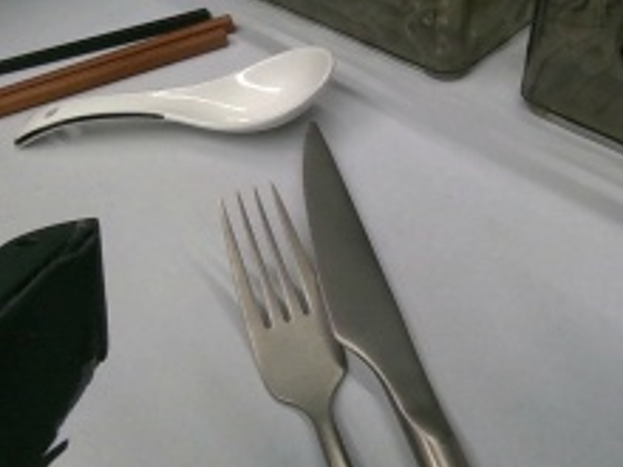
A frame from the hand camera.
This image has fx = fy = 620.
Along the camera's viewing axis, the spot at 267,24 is 293 millimeters out.
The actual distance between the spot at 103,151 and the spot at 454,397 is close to 163 millimeters.
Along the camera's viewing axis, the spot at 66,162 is 241 millimeters out.
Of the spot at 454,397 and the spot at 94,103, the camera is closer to the spot at 454,397.
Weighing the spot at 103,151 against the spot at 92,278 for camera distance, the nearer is the spot at 92,278.
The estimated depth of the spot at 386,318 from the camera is 172 millimeters.
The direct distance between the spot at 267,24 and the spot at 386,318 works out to 179 millimeters.
